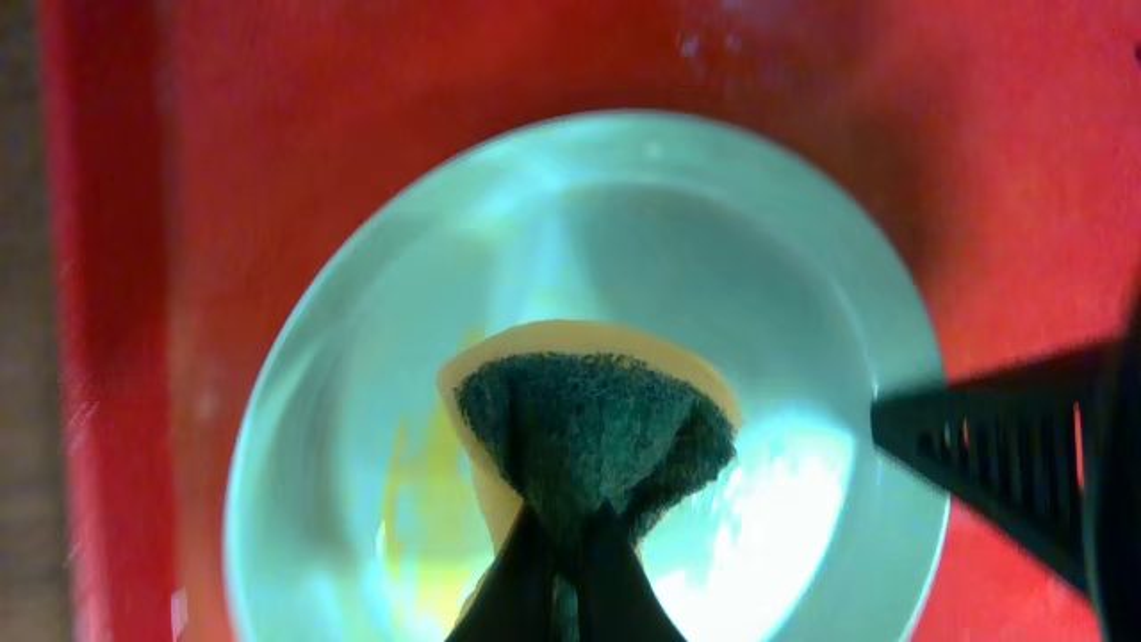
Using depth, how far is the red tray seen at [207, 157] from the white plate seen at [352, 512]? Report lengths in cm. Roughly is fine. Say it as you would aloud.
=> Nine centimetres.
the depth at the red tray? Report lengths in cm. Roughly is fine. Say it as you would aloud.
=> Thirteen centimetres.
